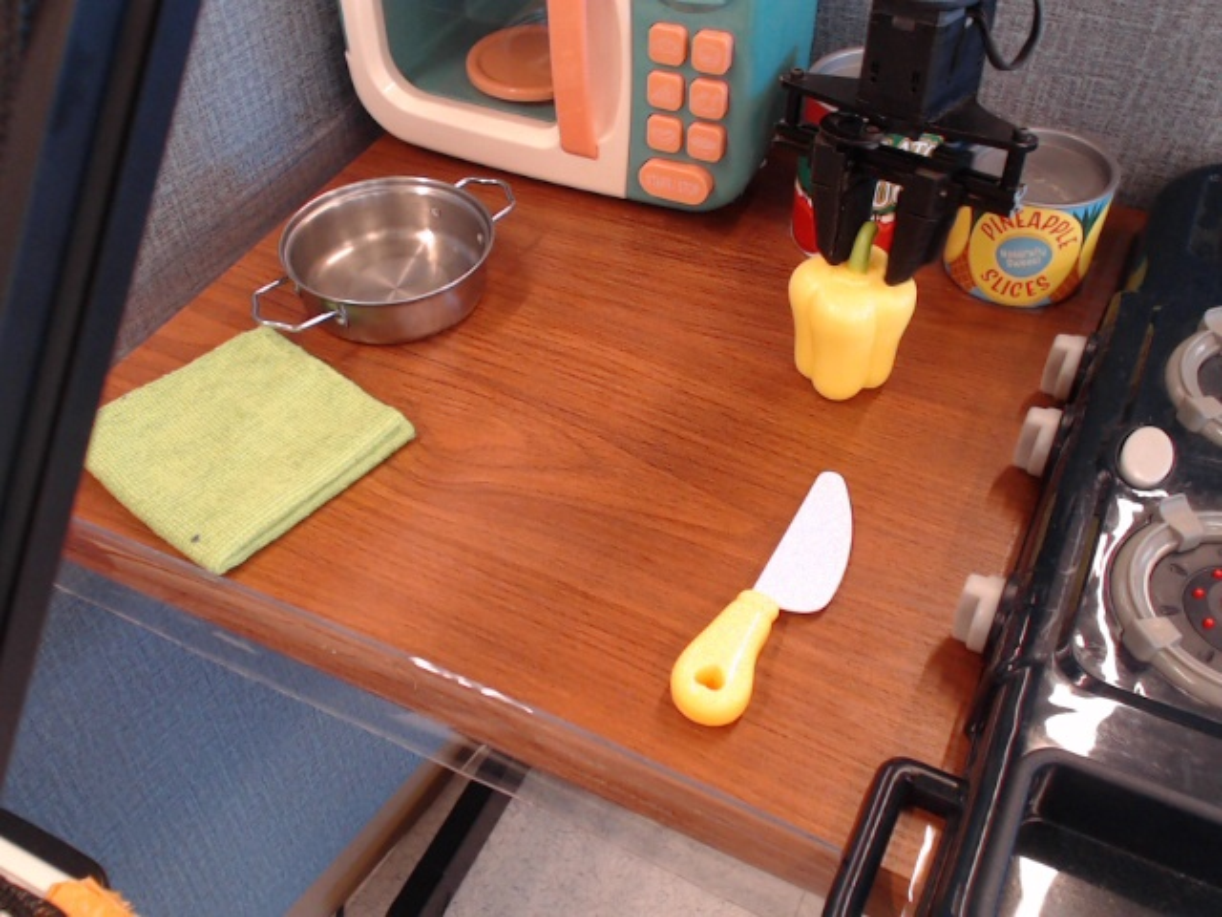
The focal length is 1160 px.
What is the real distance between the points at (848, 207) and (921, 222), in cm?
4.0
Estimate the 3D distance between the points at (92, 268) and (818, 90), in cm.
34.0
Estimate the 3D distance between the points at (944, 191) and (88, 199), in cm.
33.4
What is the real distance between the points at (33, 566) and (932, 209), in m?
0.344
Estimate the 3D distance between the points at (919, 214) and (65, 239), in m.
0.340
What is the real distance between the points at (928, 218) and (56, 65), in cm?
34.3
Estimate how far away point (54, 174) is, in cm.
14.9
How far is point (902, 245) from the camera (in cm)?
44.3
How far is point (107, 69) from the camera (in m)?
0.149
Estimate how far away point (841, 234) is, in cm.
46.8
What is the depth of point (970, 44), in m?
0.421
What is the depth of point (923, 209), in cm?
42.9
